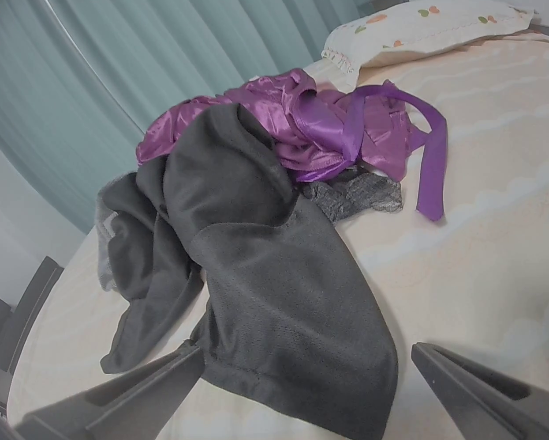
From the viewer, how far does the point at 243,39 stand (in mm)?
1078

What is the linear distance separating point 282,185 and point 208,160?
63 millimetres

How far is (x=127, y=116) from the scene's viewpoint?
1.38 meters

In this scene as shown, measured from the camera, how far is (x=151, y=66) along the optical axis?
3.849 ft

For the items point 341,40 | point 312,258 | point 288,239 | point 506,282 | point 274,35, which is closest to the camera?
point 506,282

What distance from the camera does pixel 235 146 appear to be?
17.9 cm

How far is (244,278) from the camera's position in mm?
134

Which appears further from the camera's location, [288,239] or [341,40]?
[341,40]

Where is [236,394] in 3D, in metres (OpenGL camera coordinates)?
(-0.025, -0.101, -0.112)

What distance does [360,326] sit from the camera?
0.10 m

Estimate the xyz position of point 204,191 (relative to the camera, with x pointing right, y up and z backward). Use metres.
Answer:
(-0.053, 0.021, -0.170)

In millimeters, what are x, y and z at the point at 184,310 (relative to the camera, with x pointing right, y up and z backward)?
(-82, -80, -192)

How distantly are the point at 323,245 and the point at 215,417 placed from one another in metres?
0.13

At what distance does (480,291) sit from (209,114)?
0.22m

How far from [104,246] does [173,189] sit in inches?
8.28

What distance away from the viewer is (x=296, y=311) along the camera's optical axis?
115mm

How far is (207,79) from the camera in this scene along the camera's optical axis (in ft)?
4.05

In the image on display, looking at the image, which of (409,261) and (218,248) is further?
(218,248)

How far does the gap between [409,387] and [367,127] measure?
0.625 feet

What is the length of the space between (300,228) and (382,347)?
3.95 inches

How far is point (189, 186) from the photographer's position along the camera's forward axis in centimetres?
17.4

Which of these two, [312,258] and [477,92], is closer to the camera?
[312,258]

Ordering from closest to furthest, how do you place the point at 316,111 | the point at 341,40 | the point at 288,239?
the point at 288,239 → the point at 316,111 → the point at 341,40
